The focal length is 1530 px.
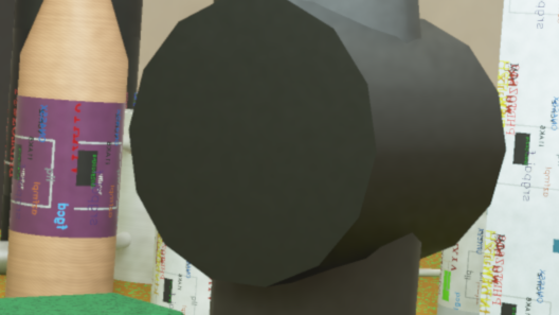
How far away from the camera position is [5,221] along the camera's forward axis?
105.8 centimetres

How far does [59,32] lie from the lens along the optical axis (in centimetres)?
83.7

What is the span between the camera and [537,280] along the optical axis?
27.26 inches

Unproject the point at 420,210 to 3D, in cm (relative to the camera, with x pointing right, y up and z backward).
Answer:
(4.2, -1.6, -45.4)

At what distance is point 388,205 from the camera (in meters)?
0.434

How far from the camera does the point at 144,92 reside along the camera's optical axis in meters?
0.458

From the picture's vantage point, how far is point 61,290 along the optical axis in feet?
2.756

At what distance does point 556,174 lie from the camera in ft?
2.254

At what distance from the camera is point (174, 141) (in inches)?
17.83

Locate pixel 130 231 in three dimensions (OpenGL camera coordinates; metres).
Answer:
(-0.094, -0.047, -0.967)

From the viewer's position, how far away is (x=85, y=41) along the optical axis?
2.745 feet
